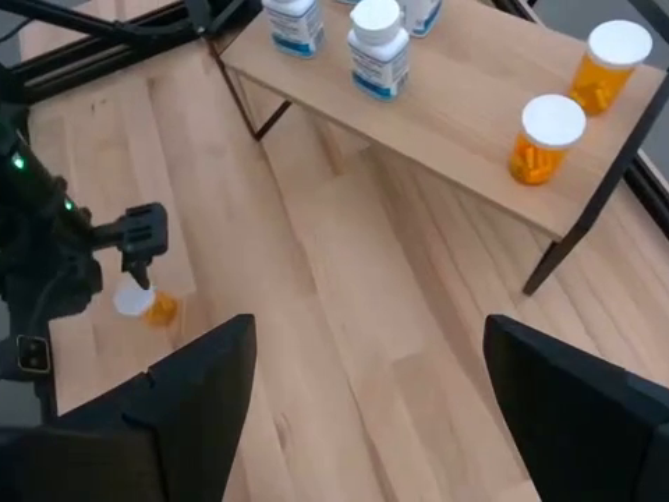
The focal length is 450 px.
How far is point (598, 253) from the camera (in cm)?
50.4
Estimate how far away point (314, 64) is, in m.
0.469
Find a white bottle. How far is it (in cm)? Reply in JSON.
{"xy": [378, 35], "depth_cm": 37.1}
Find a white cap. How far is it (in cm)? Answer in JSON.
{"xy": [554, 119], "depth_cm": 33.1}
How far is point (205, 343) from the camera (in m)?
0.087
